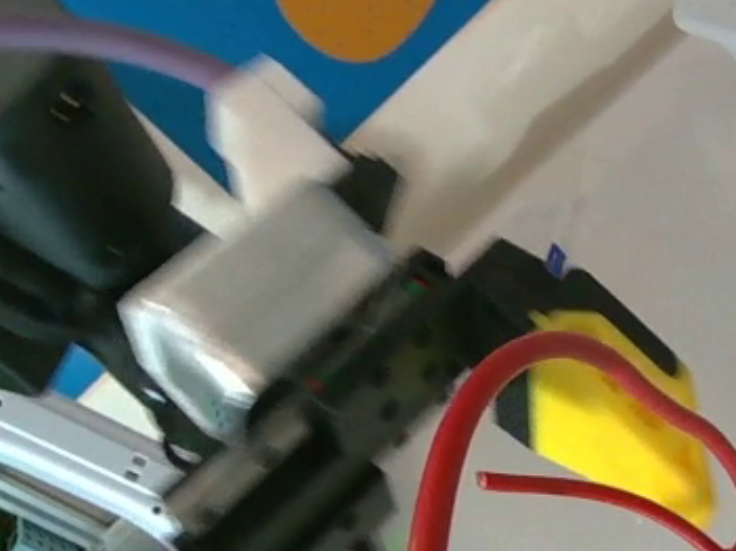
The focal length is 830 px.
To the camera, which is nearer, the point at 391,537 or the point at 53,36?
the point at 53,36

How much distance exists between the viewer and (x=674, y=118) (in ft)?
2.377

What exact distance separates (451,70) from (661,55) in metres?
0.204

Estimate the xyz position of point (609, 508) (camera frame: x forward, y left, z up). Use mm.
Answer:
(529, -160, -154)

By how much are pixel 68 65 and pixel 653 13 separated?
77.4cm

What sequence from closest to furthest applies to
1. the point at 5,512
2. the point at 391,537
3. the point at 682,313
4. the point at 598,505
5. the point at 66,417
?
the point at 66,417
the point at 598,505
the point at 682,313
the point at 391,537
the point at 5,512

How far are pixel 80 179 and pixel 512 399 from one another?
5.15 inches

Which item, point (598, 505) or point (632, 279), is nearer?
point (598, 505)

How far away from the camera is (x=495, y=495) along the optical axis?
0.595 m

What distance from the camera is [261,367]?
164 mm

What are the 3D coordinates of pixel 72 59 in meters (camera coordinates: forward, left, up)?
(0.196, 0.067, 0.049)

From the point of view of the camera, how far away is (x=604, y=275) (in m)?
0.662

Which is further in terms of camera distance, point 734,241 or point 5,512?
point 5,512

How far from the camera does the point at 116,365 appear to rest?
0.805 feet

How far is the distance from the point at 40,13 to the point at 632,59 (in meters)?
0.734

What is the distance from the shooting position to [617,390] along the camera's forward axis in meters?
0.200

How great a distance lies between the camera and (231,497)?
0.194 m

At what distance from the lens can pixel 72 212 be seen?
206 mm

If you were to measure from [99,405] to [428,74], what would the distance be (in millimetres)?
458

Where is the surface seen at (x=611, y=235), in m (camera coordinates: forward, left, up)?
(0.685, -0.202, 0.032)

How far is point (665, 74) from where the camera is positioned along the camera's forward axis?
76.7cm

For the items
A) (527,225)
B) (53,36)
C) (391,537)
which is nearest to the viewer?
(53,36)

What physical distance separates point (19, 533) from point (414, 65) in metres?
0.604
